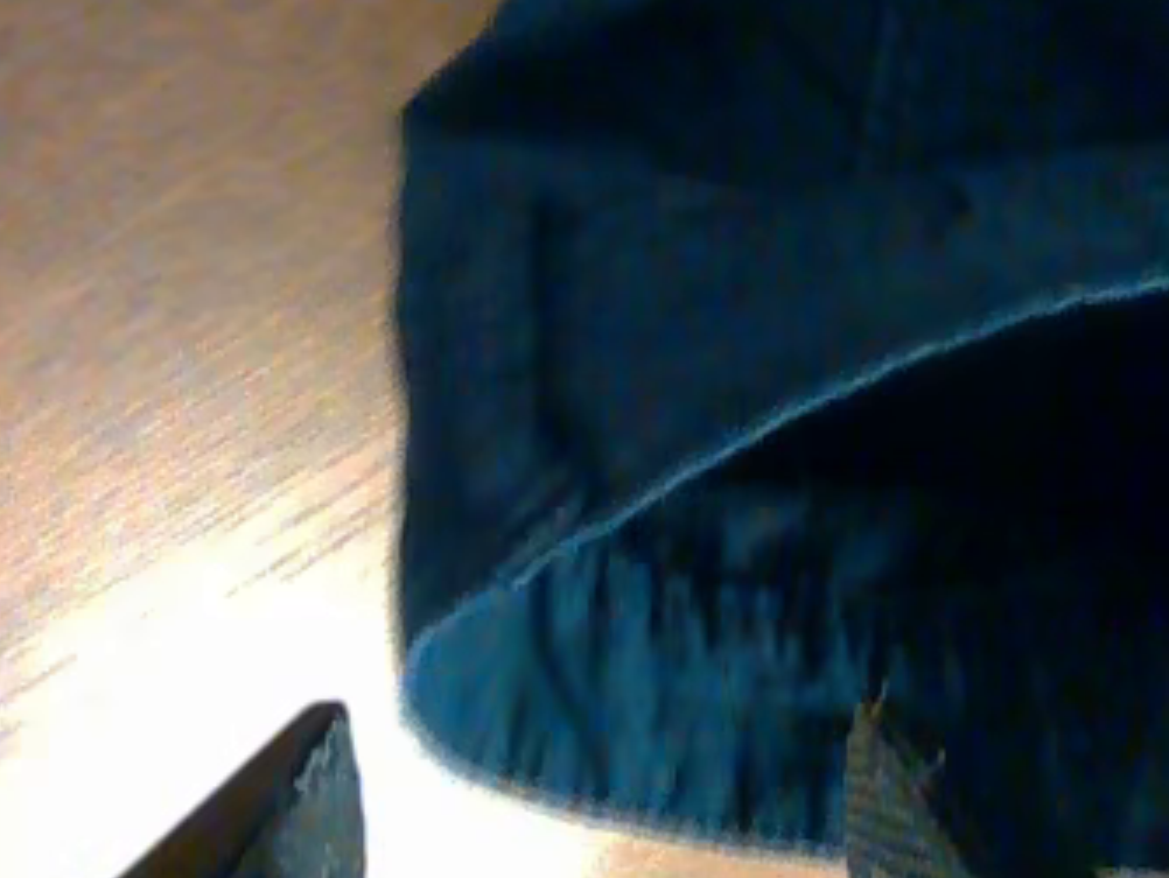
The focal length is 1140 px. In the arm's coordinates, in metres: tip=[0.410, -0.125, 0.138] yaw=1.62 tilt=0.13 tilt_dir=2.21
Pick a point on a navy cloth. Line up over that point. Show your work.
Navy cloth: pixel (925, 393)
Where the gripper would land: (533, 253)
Gap right in the image ~ 0.072 m
Gap up in the image ~ -0.020 m
Image right, in the arm's axes = (cos(yaw), sin(yaw)) = (cos(1.62), sin(1.62)) = (-0.049, 0.999)
Image up, in the arm's axes = (-sin(yaw), cos(yaw)) = (-0.999, -0.049)
Move = gap right * image right + gap up * image up = 0.072 * (-0.049, 0.999) + (-0.020) * (-0.999, -0.049) = (0.016, 0.073) m
New position = tip + move = (0.410, -0.125) + (0.016, 0.073) = (0.426, -0.052) m
Distance to move = sqrt(0.016**2 + 0.073**2) = 0.075 m
Lined up to begin with (within 0.02 m)? 0.075 >= 0.02, so no
